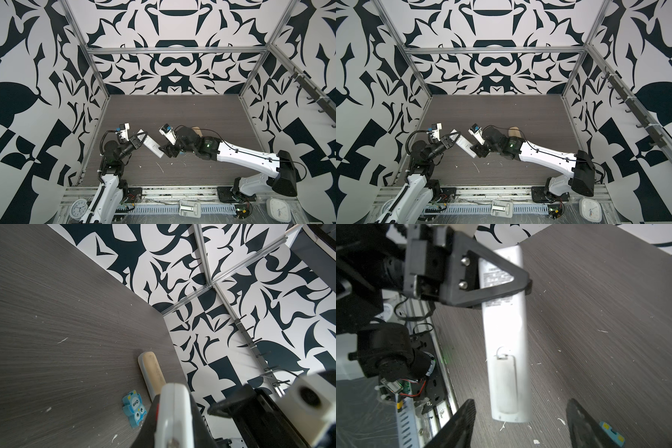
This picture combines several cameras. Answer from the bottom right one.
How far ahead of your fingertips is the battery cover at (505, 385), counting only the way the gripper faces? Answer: About 44 millimetres.
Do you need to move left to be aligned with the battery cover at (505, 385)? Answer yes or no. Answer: Yes.
